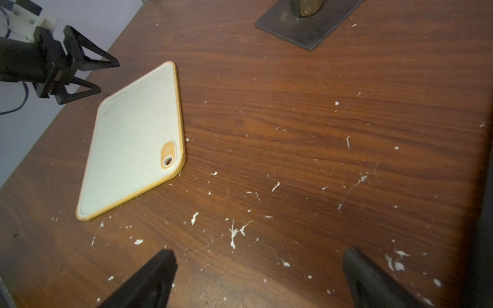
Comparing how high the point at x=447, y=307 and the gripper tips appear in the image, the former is lower.
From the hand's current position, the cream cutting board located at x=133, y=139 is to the left.
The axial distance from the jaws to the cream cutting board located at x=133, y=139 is 22.8 centimetres.
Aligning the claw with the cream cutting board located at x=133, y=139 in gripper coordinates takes 21.6 centimetres left and 2.9 centimetres down.
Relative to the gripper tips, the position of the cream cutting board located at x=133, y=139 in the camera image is higher.
